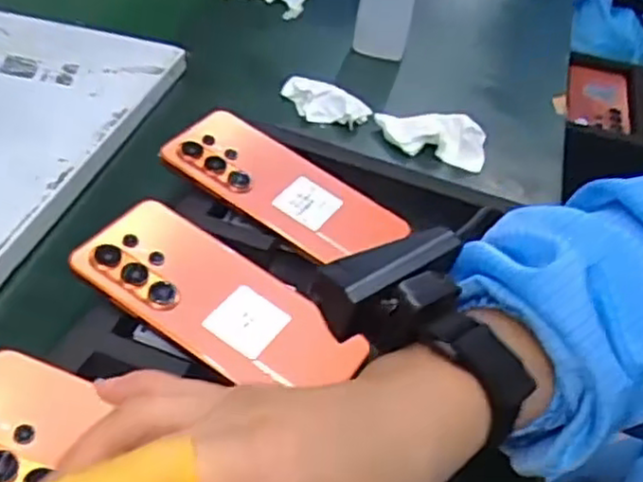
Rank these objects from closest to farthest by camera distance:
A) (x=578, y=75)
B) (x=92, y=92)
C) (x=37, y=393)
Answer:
(x=37, y=393) < (x=92, y=92) < (x=578, y=75)

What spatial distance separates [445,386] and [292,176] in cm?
24.9

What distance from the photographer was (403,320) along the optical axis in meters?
0.299

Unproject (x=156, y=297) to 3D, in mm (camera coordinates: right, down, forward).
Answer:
(-94, 33, 391)

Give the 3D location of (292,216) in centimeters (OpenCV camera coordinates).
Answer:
(-2.1, -1.6, 47.9)

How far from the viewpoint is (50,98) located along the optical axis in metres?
0.566

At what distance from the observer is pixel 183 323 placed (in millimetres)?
384

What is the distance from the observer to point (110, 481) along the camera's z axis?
205 millimetres

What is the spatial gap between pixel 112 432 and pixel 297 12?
630mm

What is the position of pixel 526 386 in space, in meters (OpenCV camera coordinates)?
(0.083, 0.060, 0.287)

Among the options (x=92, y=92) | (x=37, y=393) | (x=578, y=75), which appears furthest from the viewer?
(x=578, y=75)

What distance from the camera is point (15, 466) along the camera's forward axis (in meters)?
0.302

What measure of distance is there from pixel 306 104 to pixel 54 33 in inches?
9.28

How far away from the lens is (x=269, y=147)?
0.512 metres

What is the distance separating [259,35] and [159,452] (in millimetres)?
584

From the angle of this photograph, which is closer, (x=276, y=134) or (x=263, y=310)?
(x=263, y=310)

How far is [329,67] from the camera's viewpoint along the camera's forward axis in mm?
733

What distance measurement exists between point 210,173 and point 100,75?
0.630ft

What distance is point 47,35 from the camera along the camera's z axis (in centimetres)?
63.1

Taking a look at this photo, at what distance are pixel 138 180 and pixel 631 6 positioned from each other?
3.483 ft

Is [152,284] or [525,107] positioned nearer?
[152,284]

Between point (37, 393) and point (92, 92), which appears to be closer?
point (37, 393)

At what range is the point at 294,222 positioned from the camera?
0.473m
